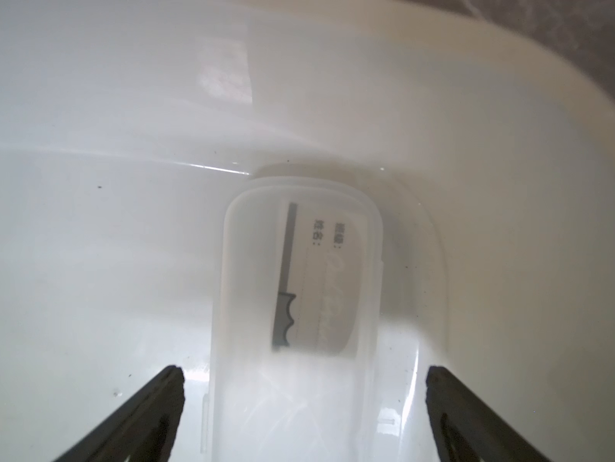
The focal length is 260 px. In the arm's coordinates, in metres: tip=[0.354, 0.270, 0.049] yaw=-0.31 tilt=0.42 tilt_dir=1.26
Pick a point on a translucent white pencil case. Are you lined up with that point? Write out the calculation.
Translucent white pencil case: at (295, 320)
Where the gripper would land: (297, 346)
Offset right in the image ≈ -0.001 m
Offset up in the image ≈ 0.012 m
Image right, in the arm's axes = (cos(yaw), sin(yaw)) = (cos(-0.31), sin(-0.31)) = (0.952, -0.305)
Image up, in the arm's axes = (-sin(yaw), cos(yaw)) = (0.305, 0.952)
Move = offset right * image right + offset up * image up = -0.001 * (0.952, -0.305) + 0.012 * (0.305, 0.952) = (0.003, 0.012) m
Target = tip + move = (0.354, 0.270) + (0.003, 0.012) = (0.357, 0.282) m
Distance to move = sqrt(0.003^2 + 0.012^2) = 0.012 m
Lined up (within 0.02 m)? 0.012 < 0.02, so yes
